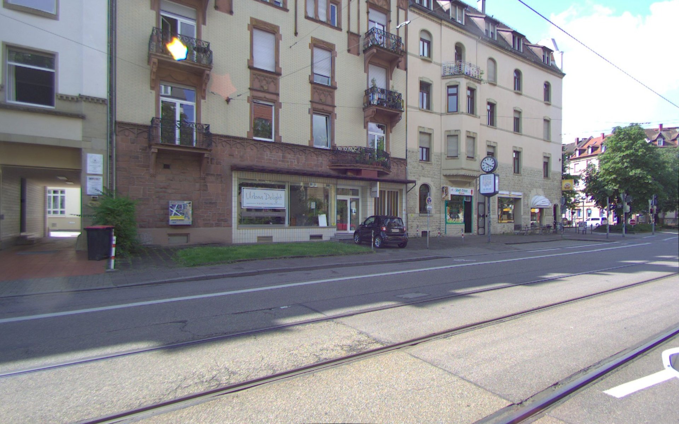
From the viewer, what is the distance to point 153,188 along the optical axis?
15.1 meters

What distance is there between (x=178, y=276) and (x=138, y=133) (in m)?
8.90

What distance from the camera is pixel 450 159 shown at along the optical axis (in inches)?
981

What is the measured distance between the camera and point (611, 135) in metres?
45.2

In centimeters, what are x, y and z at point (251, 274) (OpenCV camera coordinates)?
(-243, 155, 937)

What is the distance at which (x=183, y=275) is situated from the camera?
893 centimetres

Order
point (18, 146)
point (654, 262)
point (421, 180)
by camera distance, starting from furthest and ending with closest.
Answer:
point (421, 180) → point (18, 146) → point (654, 262)

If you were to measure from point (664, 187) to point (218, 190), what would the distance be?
5702cm

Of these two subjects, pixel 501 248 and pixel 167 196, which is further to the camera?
pixel 501 248

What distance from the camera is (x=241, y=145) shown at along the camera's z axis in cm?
1719

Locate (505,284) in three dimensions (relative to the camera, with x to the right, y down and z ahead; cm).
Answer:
(364, 151, 775)

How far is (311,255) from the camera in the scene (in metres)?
12.6

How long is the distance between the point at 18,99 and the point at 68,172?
440 cm

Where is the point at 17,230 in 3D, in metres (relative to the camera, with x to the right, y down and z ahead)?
(-15.79, 0.77, 16.95)

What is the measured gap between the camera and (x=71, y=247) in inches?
533

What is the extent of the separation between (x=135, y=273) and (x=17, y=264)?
3468mm

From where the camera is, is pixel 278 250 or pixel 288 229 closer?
pixel 278 250

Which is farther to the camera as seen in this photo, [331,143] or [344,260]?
[331,143]

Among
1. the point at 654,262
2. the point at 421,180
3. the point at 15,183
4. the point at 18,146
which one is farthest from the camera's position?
the point at 421,180

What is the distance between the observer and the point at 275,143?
59.5ft

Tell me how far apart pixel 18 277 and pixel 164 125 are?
13993mm

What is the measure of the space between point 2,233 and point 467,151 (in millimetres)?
26342

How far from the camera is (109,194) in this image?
1306cm
